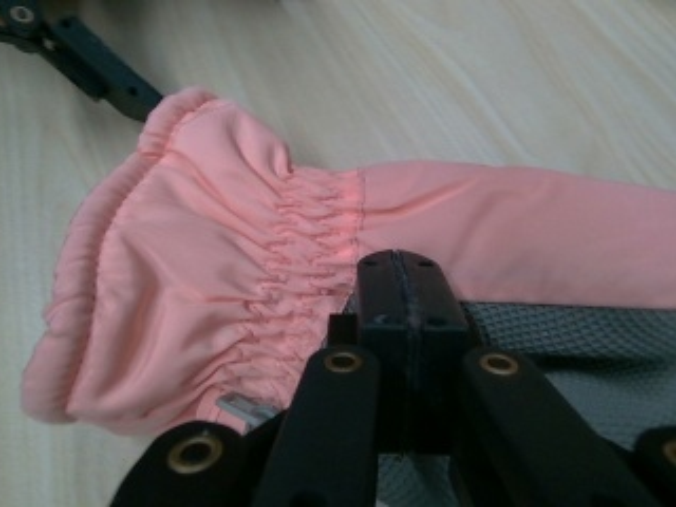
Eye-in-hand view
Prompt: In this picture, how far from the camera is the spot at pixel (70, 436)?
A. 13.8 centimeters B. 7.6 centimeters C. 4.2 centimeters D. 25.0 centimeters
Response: A

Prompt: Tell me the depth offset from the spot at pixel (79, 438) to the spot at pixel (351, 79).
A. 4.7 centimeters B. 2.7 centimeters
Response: A

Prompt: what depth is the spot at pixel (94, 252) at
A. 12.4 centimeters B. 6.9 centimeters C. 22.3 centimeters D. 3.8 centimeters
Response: A

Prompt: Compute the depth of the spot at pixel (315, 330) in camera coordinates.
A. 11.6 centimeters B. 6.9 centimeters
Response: A

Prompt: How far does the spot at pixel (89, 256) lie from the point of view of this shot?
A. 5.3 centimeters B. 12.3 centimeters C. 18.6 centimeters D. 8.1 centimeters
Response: B

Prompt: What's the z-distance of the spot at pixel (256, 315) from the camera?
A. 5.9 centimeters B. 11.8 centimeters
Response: B

